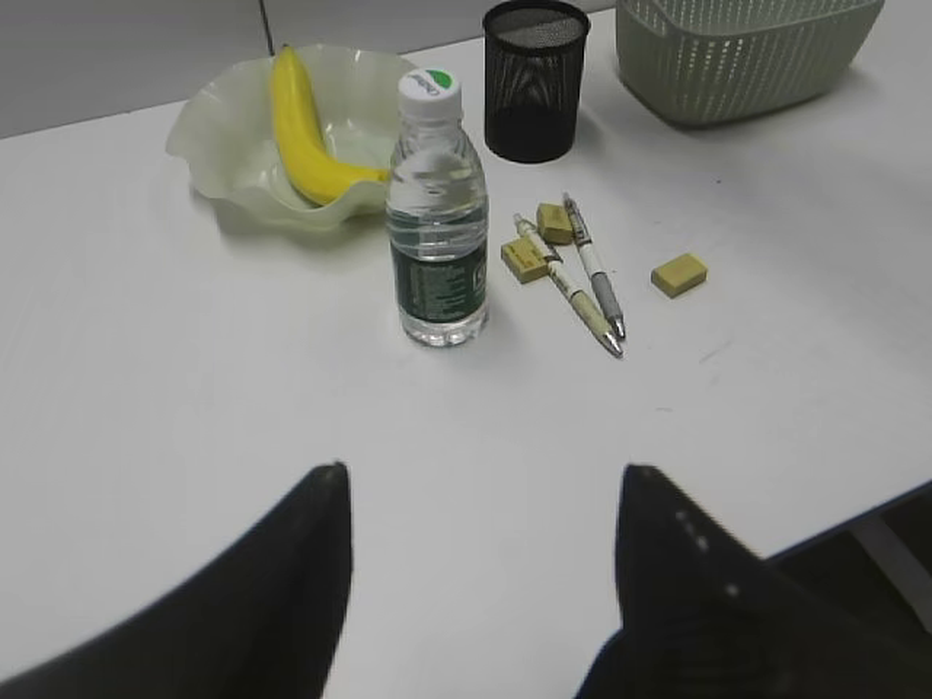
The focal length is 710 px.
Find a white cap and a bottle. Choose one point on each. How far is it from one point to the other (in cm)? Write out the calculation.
White cap: pixel (428, 91), depth ~ 34.3 cm
Bottle: pixel (439, 203), depth ~ 37.3 cm
Offset across the image ~ 4.9 cm
Depth offset = 37.3 - 34.3 = 3.0 cm
Distance = sqrt(offset across the image**2 + depth offset**2) = sqrt(4.9**2 + 3.0**2) = 5.7 cm
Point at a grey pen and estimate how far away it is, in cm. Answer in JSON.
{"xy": [600, 283], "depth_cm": 48.5}
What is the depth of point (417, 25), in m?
0.699
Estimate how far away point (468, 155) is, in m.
0.370
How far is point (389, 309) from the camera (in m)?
0.477
